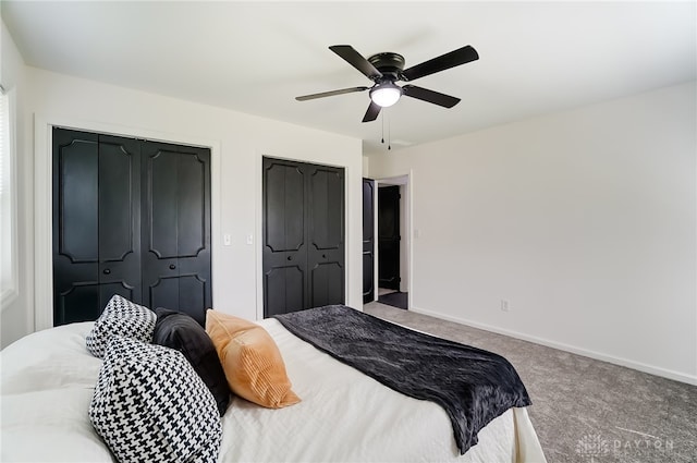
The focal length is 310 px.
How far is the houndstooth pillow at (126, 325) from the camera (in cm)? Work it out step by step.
Endpoints: (130, 300), (98, 358)
True span ~ 28.9 cm
Span in pixels = sqrt((130 - 98)**2 + (358 - 300)**2) = 66 px
Depth = focal length * true span / span in pixels = 310 * 28.9 / 66 = 135.7 cm
